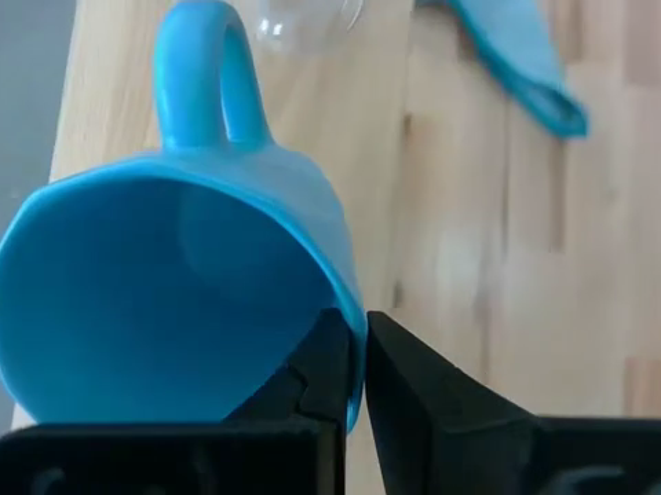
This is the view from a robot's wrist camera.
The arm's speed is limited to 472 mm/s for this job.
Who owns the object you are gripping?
Can't tell from the photo.
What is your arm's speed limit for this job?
My arm's speed limit is 472 mm/s.
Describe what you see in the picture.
A black gripper holds a blue mug by its rim above a light wooden surface, with a blue item and part of a clear object near the top.
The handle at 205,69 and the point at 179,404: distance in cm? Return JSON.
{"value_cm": 9.4}
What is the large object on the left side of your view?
A blue mug.
